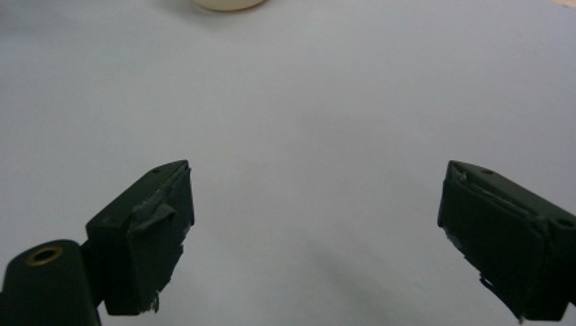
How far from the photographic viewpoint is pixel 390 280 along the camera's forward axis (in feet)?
0.484

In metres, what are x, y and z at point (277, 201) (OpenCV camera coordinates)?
(-0.006, 0.023, 0.176)

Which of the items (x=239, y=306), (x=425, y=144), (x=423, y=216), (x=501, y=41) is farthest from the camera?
(x=501, y=41)

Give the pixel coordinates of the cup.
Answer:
(228, 4)

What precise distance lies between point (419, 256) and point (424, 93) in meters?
0.125

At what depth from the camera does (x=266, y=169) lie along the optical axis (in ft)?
0.620

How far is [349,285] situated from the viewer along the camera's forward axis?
0.147m

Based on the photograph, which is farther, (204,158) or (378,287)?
(204,158)

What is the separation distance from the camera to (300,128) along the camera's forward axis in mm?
207

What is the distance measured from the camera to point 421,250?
155 millimetres

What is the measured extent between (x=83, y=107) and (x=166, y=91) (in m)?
0.065

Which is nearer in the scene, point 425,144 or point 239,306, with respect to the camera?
point 239,306

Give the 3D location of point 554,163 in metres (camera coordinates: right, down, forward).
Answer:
(0.165, 0.001, 0.181)

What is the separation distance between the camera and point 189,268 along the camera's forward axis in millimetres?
156

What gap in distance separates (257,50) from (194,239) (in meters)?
0.173

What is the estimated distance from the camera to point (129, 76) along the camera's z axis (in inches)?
9.82

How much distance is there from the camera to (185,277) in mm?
153

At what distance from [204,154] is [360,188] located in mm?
104
